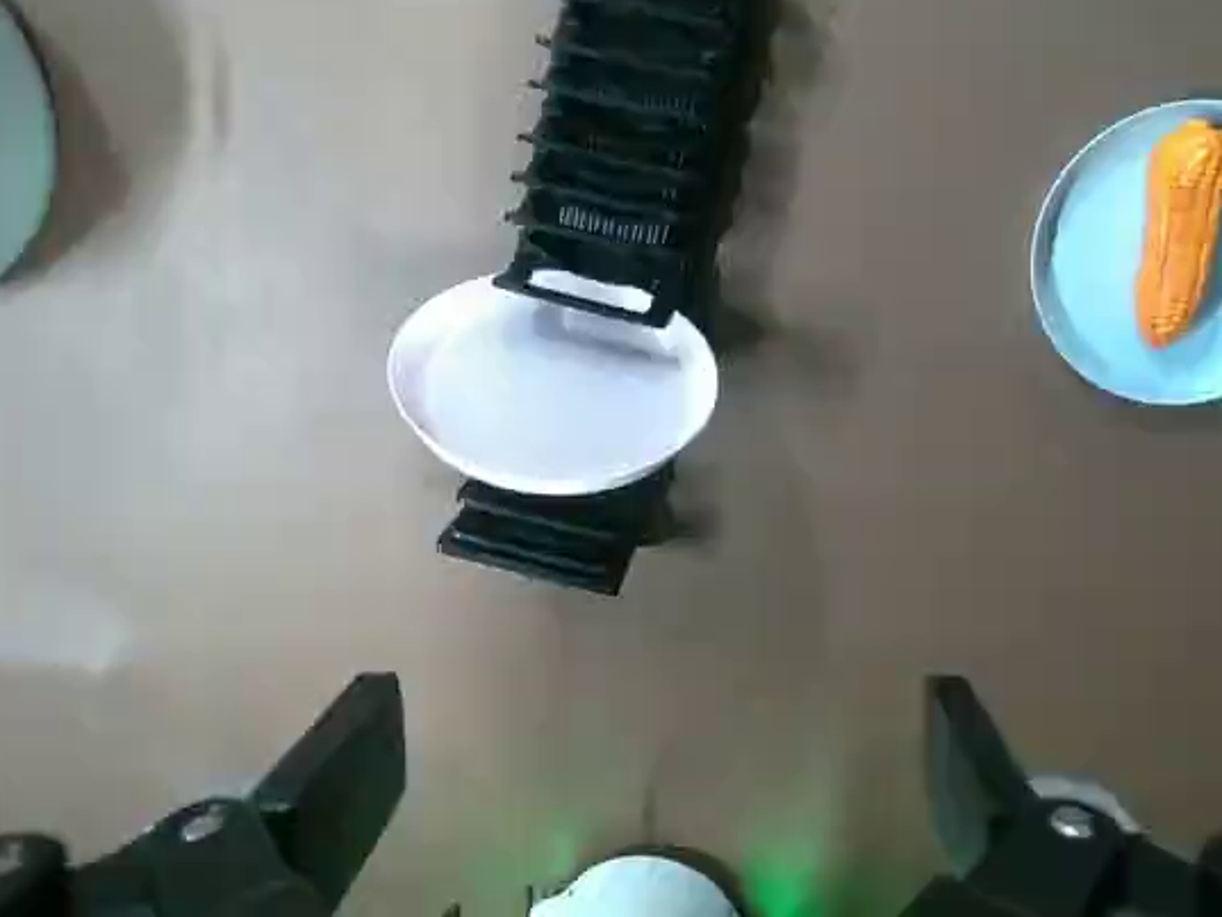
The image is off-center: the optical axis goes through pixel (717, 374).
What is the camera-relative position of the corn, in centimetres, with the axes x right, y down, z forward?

[27.0, -11.9, 49.7]

